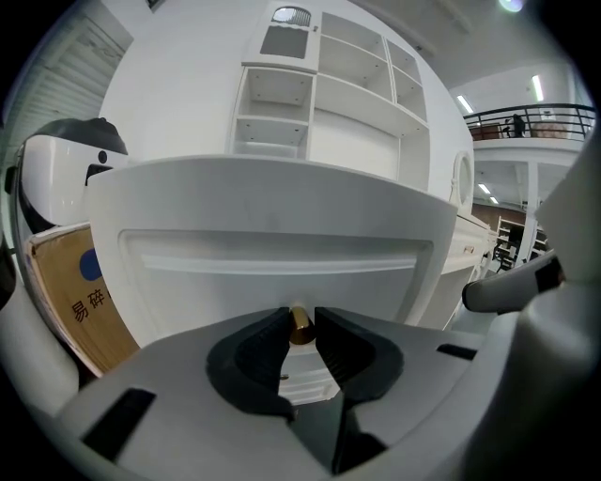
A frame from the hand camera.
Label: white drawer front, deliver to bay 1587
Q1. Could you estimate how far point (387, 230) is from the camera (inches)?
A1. 4.1 inches

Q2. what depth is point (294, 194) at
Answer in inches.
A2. 3.5 inches

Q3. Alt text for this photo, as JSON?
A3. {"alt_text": "Fisheye view of a robot gripper holding a small gold-coloured knob on a white furniture panel, with white shelving behind"}

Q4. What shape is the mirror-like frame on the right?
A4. It is oval.

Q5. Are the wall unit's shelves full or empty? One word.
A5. Empty

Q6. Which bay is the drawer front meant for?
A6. Bay 1587

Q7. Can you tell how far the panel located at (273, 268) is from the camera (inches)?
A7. 4.0 inches

